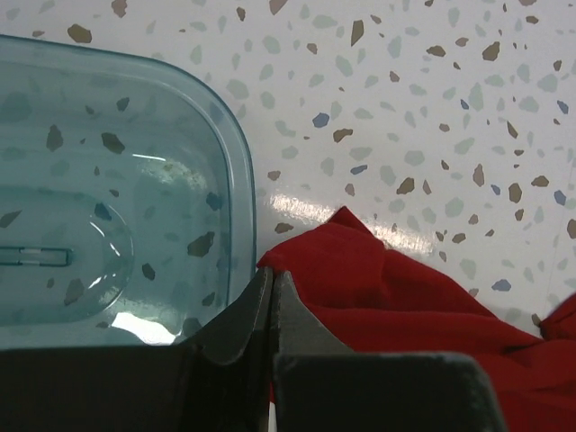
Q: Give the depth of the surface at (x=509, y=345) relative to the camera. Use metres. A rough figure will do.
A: 0.29 metres.
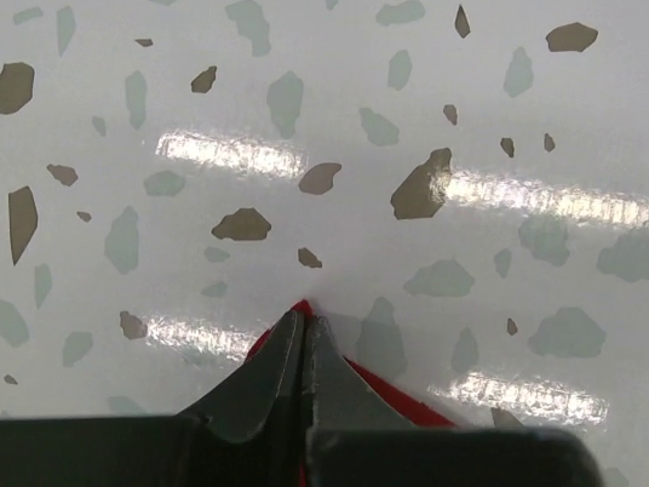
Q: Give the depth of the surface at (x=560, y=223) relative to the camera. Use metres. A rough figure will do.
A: 0.14 metres.
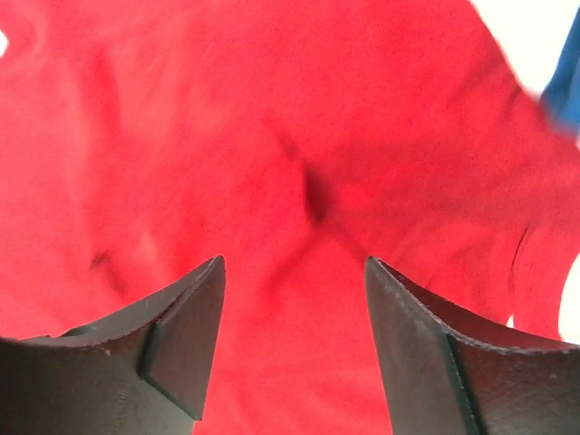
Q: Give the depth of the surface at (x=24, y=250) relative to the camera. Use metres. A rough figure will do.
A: 0.30 metres.
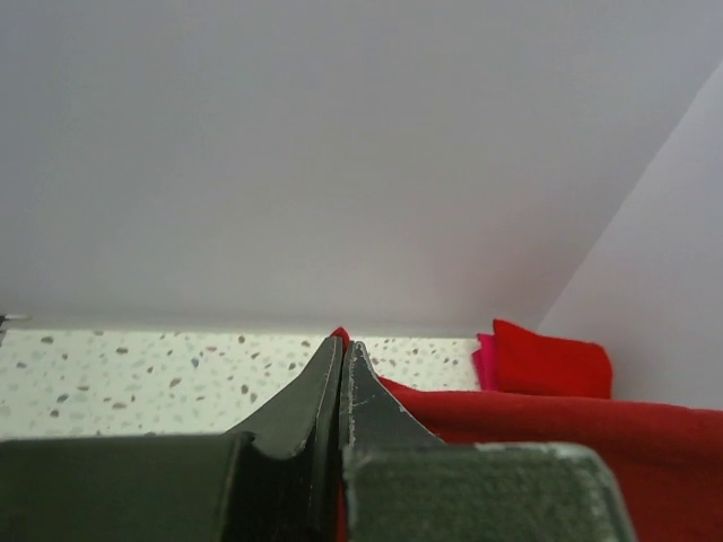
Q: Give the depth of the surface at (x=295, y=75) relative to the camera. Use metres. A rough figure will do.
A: 0.64 metres.
